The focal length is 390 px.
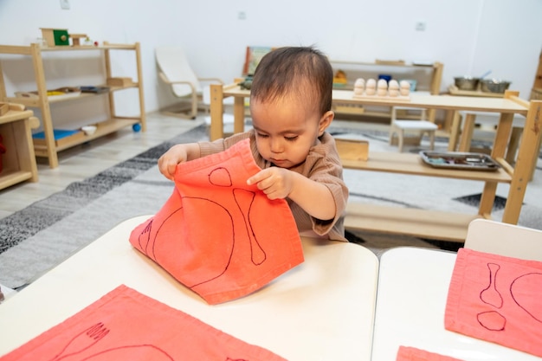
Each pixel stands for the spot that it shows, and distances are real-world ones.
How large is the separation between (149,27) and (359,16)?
2.55 meters

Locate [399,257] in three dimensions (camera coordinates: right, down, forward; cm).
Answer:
(24, 14, 73)

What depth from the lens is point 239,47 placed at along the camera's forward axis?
16.8 feet

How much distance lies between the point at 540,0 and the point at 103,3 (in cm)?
461

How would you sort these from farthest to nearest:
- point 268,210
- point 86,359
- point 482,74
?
point 482,74
point 268,210
point 86,359

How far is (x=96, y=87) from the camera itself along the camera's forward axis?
3.47 meters

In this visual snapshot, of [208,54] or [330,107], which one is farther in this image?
[208,54]

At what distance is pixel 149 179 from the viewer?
267 centimetres

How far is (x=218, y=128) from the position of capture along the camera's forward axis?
6.35 ft

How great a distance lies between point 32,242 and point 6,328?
1.46 meters

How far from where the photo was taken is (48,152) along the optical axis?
2.81m

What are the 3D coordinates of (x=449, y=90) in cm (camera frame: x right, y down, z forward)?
(205, -103, 447)

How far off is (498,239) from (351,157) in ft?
4.24

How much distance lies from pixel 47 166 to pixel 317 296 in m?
2.85

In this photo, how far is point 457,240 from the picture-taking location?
187 cm

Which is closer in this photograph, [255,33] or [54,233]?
[54,233]

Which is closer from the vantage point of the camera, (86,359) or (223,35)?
(86,359)

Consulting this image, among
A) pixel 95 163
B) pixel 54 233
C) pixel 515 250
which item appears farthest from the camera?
pixel 95 163

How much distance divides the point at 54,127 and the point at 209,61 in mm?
2503

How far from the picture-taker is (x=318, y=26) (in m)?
4.86

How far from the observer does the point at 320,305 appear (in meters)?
0.61

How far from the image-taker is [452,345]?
0.54 meters

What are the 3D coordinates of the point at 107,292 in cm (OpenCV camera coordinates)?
(-26, 18, 62)
